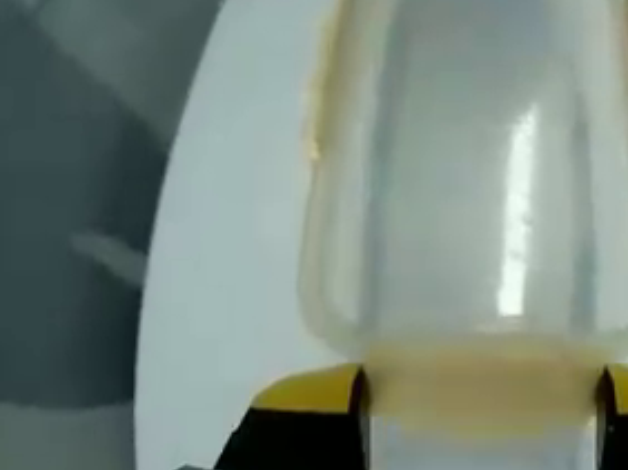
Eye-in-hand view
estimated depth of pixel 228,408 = 24.0 centimetres
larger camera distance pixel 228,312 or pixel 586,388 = Pixel 228,312
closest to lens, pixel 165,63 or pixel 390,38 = Pixel 390,38
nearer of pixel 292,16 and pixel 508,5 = Pixel 508,5
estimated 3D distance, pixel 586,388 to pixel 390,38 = 15.2 centimetres
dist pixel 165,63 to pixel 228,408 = 22.3 centimetres
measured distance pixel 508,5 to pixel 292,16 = 16.2 centimetres
